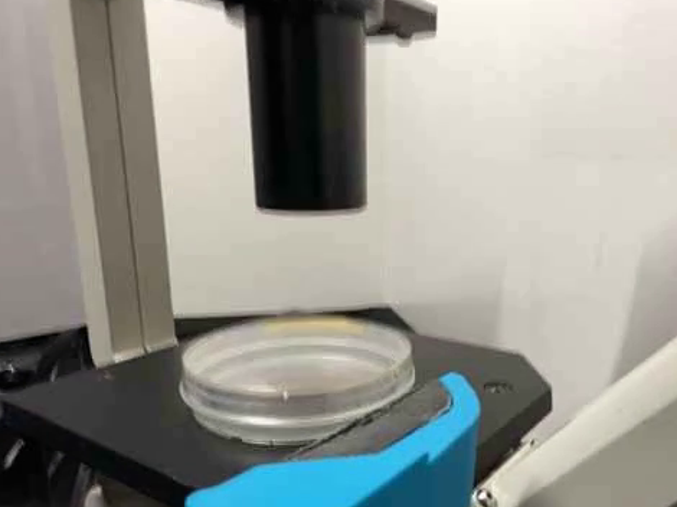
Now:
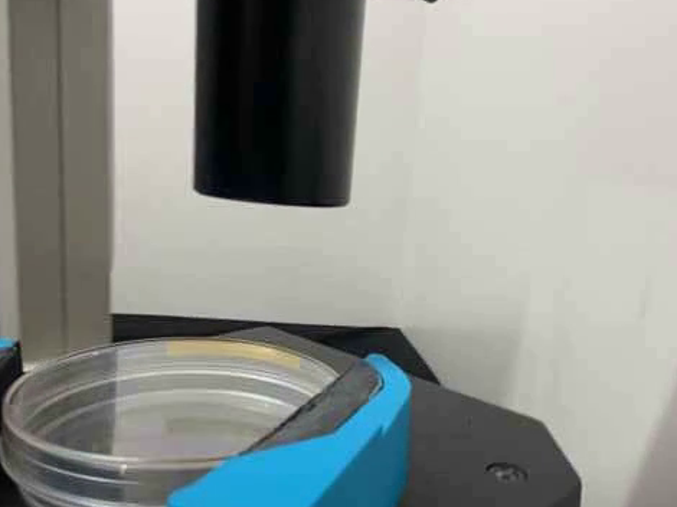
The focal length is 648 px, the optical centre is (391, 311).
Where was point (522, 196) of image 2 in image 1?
[495, 225]
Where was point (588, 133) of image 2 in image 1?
[545, 166]
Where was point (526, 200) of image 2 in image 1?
[499, 228]
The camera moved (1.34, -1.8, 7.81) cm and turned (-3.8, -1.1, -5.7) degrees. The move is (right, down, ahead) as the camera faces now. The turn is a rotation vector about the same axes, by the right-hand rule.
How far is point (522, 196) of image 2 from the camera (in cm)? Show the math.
Match in image 1: (495, 225)
Lens distortion: small
Corrected for the turn = (495, 225) rotated by (3.8, 1.1, 5.7) degrees = (519, 192)
Disparity in y = 192 - 196 = -4 px, too small to triangulate
Estimated depth ≈ 63.4 cm
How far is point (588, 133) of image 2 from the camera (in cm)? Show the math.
Match in image 1: (545, 166)
Lens distortion: small
Corrected for the turn = (545, 166) rotated by (3.8, 1.1, 5.7) degrees = (577, 136)
Disparity in x = 577 - 588 = -11 px
Pixels from centre = 577 - 391 = 186 px
Depth = (focal length × move right - pixels from centre × move ahead) / disparity = (648 × 1.34 - 186 × 7.81) / (-11) = (868.32 - 1452.66) / (-11) = -584.34 / (-11) = 53.1 cm
